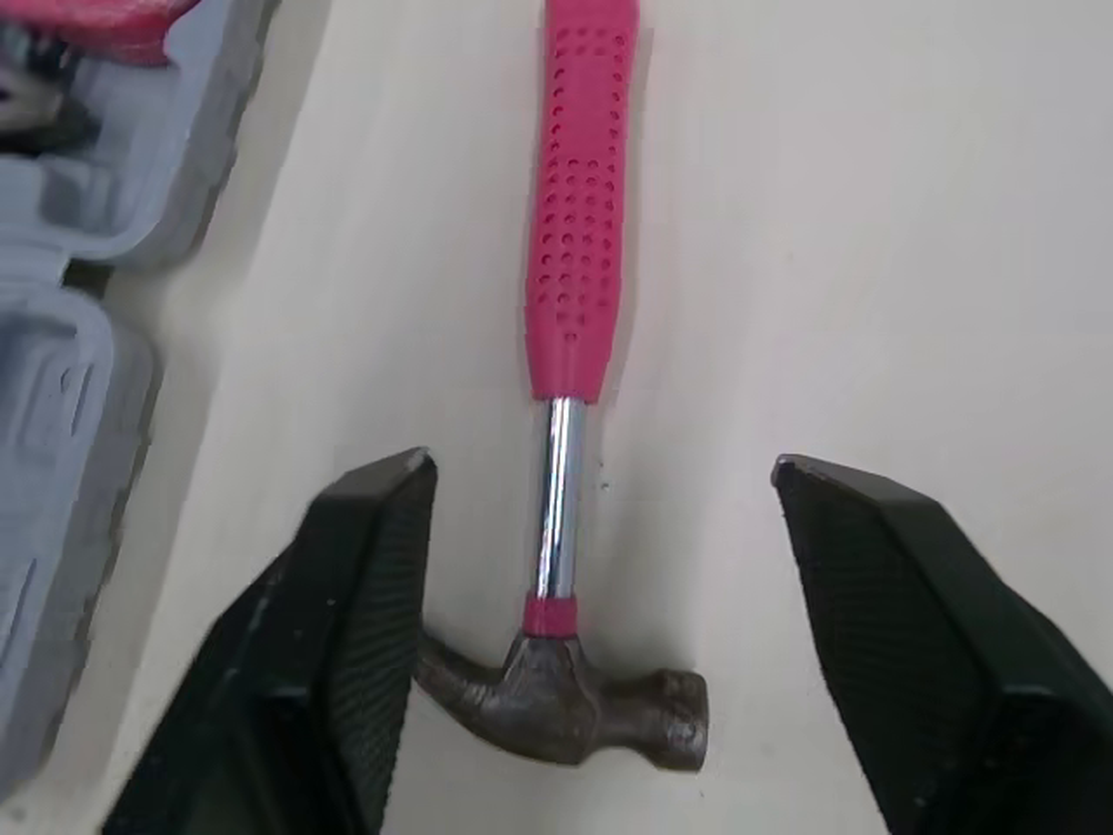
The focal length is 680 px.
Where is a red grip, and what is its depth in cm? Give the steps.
Location: (574, 282)
Endpoints: (537, 196), (622, 202)
Size in pixels = √((622 − 537)² + (202 − 196)²) = 85 px
Real size ≈ 2.0 cm
Depth = focal length × real size ÷ size in pixels = 680 × 2.0 ÷ 85 = 16.0 cm
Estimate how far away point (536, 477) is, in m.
0.163
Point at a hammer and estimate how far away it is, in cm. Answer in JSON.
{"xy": [546, 708], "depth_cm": 14.5}
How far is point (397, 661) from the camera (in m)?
0.079
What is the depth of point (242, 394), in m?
0.166
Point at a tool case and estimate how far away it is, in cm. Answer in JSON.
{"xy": [126, 200], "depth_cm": 16.9}
